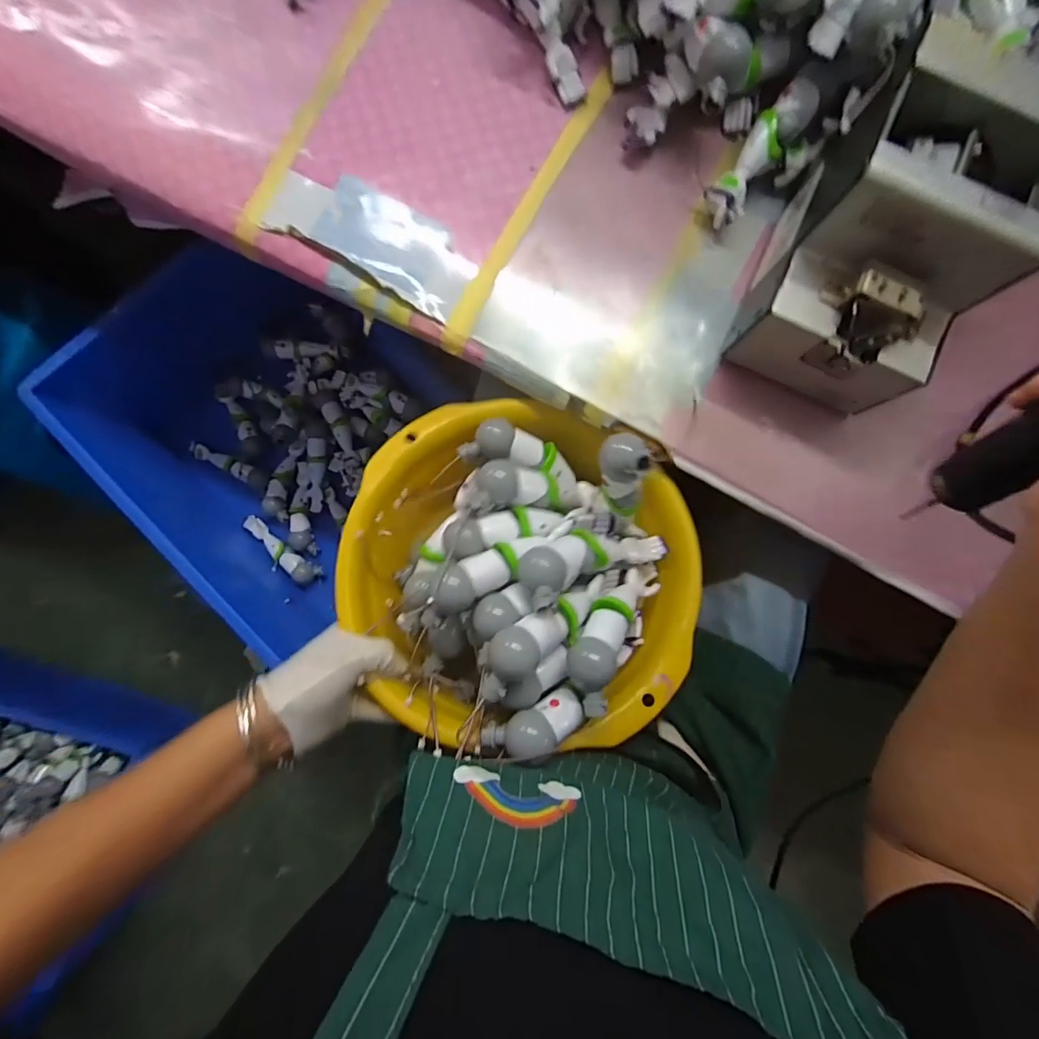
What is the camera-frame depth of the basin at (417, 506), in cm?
40.8
